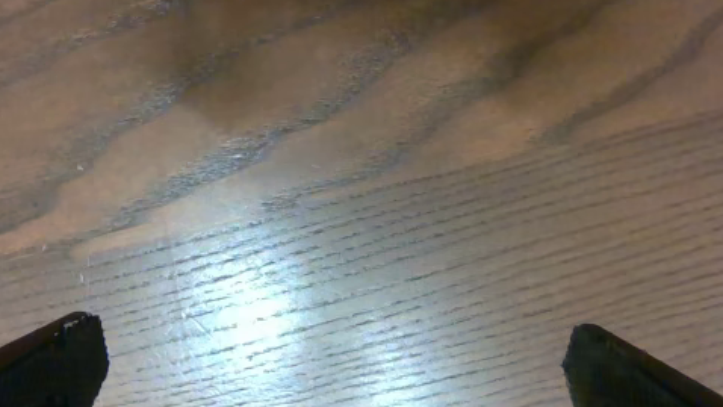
how far away is the spot at x=268, y=20 from the camera in this shot
(Unit: centimeters) Return JSON.
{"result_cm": 12.8}
i need the depth for the spot at x=254, y=395
(Unit: centimeters) Return JSON.
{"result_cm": 17.0}
i need the depth for the spot at x=394, y=368
(Unit: centimeters) Return JSON.
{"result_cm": 16.6}
Which one is more distant from the lens: the spot at x=61, y=23 or the spot at x=14, y=245? Return JSON.
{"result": "spot at x=14, y=245"}
From the camera, how far is the spot at x=203, y=236 in centimeters? Return JSON.
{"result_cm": 14.9}
Need depth of the spot at x=176, y=47 from the camera. (Unit: centimeters) Return JSON.
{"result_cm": 12.9}
